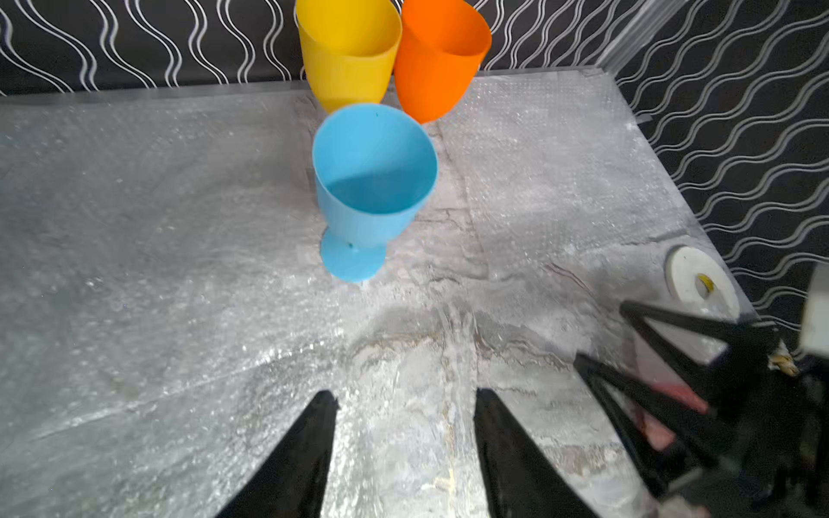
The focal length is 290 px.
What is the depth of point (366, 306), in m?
0.32
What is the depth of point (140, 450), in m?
0.24
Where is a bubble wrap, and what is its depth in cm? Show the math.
Pixel: (571, 187)
Edges: (529, 74), (592, 248)
Apparent size = √((592 − 529)² + (248 − 74)²) = 185 px
Actual size ≈ 32.0 cm
Depth = focal length × actual size / apparent size = 290 × 32.0 / 185 = 50.2 cm
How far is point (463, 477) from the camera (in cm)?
28.7
